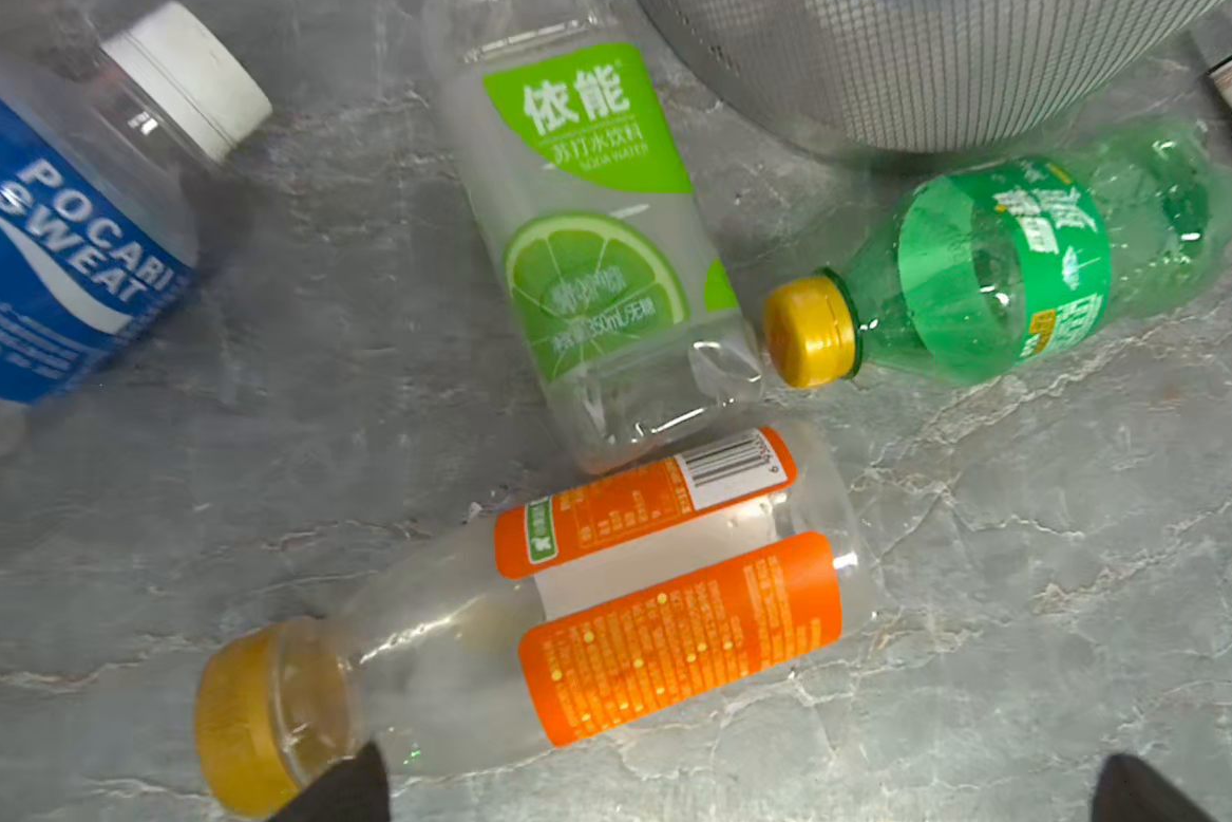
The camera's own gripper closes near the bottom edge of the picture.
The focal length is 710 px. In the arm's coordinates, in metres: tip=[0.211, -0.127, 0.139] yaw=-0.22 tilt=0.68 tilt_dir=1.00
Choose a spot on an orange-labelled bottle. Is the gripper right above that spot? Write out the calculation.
Orange-labelled bottle: at (570, 610)
Going straight down, the gripper lands at: (632, 686)
Gap right in the image ≈ -0.014 m
Gap up in the image ≈ 0.016 m
Image right, in the arm's axes = (cos(yaw), sin(yaw)) = (cos(-0.22), sin(-0.22)) = (0.976, -0.218)
Image up, in the arm's axes = (-sin(yaw), cos(yaw)) = (0.218, 0.976)
Move = gap right × image right + gap up × image up = -0.014 × (0.976, -0.218) + 0.016 × (0.218, 0.976) = (-0.010, 0.019) m
New position = tip + move = (0.211, -0.127) + (-0.010, 0.019) = (0.201, -0.108) m
Distance to move = √((-0.010)² + 0.019²) = 0.021 m
Lined up (within 0.02 m)? 0.021 ≥ 0.02, so no
